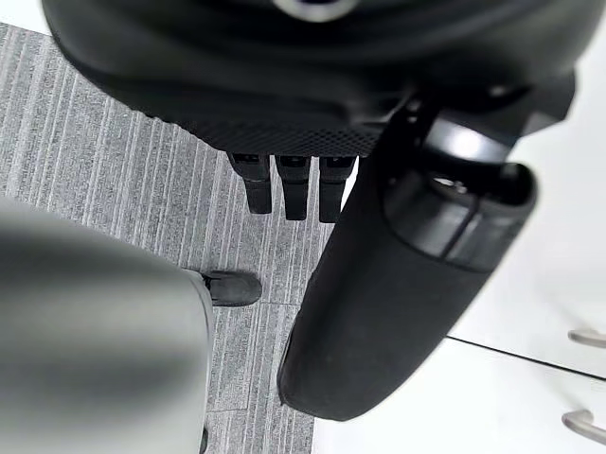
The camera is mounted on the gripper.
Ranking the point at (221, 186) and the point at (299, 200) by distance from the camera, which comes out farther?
the point at (221, 186)

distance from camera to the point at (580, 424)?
187 millimeters

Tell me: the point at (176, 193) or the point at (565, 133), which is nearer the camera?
the point at (565, 133)

